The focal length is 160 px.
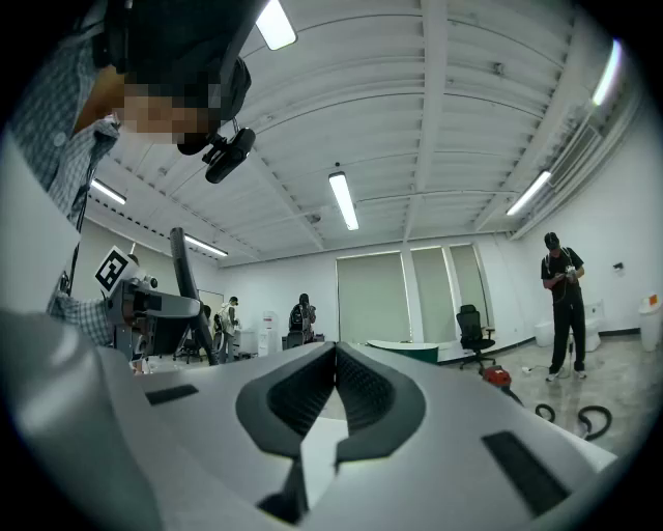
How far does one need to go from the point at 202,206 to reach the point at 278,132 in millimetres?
2012

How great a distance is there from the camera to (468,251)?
10.148 feet

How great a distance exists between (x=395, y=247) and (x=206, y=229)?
4368mm

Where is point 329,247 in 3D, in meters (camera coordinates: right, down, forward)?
(-0.095, -0.429, 3.729)

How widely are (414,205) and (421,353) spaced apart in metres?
2.485

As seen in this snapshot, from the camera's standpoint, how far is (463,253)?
3.120 m

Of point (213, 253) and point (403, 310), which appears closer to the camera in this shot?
point (403, 310)

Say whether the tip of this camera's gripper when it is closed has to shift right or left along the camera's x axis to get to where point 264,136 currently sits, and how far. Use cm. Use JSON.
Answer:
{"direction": "left", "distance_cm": 76.6}

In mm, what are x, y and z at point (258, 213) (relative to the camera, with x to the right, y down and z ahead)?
(-1389, -959, 2630)

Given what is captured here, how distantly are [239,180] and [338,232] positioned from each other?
87.12 inches

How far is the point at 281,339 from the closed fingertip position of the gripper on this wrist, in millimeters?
4141

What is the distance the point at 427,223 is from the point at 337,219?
2014mm

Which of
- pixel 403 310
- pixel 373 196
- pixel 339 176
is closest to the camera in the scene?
pixel 339 176

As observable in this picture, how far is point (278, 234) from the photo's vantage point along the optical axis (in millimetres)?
3414

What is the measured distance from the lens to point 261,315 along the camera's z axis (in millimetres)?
3871

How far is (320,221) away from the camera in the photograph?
303.5 centimetres

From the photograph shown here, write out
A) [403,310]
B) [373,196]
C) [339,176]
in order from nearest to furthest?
[339,176]
[373,196]
[403,310]

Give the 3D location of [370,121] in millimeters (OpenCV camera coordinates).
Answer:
(386, -1519, 1285)

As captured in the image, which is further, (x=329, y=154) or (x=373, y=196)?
(x=373, y=196)

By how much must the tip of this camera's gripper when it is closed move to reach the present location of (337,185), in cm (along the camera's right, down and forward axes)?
(4.7, -101.1, 163.8)

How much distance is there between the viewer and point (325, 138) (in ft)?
4.852

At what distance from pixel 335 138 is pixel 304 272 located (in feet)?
10.061

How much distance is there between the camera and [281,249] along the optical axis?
13.493 ft

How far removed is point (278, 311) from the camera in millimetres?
3789

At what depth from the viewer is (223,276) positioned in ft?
15.317

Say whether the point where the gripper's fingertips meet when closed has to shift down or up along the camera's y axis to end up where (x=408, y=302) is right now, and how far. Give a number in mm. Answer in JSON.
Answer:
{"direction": "down", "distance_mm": 757}

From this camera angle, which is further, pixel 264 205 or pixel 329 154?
pixel 264 205
